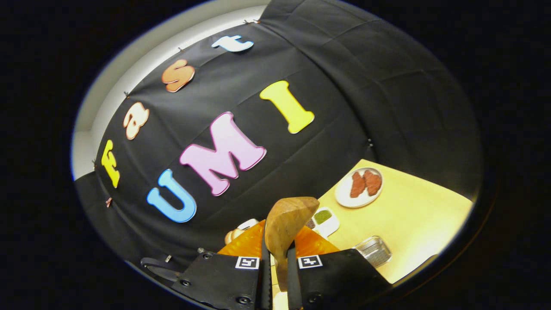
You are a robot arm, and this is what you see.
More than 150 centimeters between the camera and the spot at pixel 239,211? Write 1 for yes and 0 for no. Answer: 0
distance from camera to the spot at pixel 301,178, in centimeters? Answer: 70.9 centimeters
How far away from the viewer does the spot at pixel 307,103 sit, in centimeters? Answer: 68.7 centimeters
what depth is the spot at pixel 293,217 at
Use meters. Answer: 0.081 meters
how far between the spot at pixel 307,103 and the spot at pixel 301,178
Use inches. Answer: 18.2 inches
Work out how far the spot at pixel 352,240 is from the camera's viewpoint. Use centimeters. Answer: 31.4 centimeters
